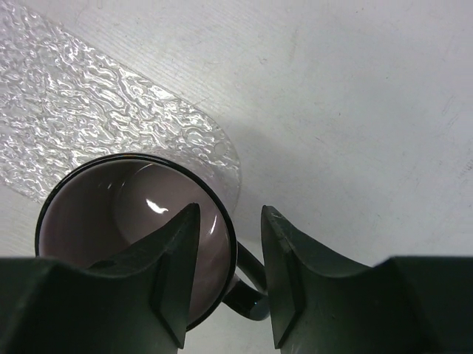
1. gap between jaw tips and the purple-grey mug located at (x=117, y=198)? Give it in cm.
8.6 cm
